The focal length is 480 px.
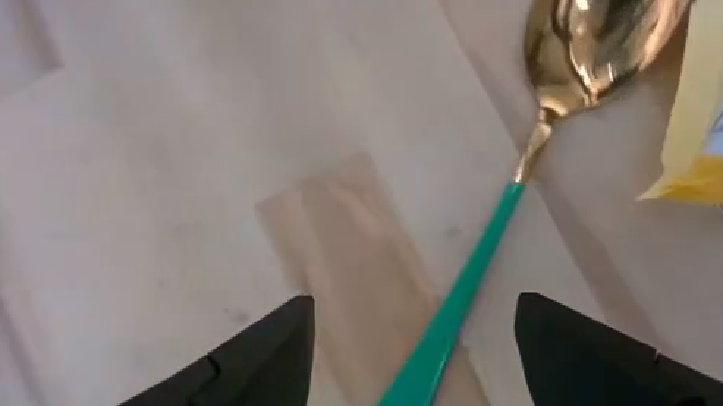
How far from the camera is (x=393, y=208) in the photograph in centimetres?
15.7

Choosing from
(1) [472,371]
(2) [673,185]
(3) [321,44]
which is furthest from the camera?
(3) [321,44]

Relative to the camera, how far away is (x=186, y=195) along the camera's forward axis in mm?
167

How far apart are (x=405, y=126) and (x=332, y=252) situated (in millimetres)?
49

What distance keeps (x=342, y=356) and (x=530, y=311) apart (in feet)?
0.249

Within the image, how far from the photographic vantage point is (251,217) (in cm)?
16.3

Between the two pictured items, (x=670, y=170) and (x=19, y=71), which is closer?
(x=670, y=170)

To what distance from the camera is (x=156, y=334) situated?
0.162 meters

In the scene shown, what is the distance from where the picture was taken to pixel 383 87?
163 mm

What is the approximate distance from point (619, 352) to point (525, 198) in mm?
84

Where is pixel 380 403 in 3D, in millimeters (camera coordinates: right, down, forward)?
(6, 65, 149)

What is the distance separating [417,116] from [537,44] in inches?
1.73

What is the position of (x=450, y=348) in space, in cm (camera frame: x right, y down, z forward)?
(2.8, 4.6, 14.8)

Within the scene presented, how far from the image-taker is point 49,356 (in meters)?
0.166

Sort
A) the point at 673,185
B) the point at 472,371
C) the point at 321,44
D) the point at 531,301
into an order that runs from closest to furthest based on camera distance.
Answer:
the point at 531,301 → the point at 673,185 → the point at 472,371 → the point at 321,44

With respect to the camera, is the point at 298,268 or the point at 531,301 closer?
the point at 531,301

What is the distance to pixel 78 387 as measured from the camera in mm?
163

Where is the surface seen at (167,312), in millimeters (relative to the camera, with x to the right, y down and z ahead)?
(-67, 38, 163)

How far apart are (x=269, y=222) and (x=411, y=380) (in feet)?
0.230

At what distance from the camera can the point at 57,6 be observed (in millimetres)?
184

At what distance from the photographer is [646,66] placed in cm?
14.6

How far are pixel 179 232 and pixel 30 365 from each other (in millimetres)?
73

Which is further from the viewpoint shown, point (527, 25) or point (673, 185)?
point (527, 25)
